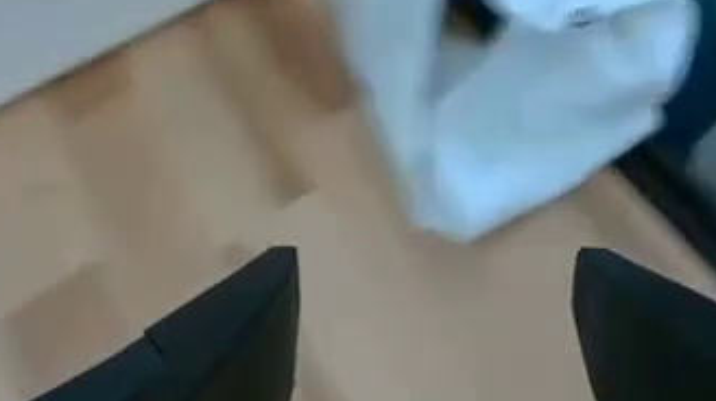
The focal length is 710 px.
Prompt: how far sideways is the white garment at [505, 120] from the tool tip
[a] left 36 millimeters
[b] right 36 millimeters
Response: b

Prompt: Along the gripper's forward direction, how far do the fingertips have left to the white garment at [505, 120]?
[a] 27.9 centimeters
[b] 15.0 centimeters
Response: b

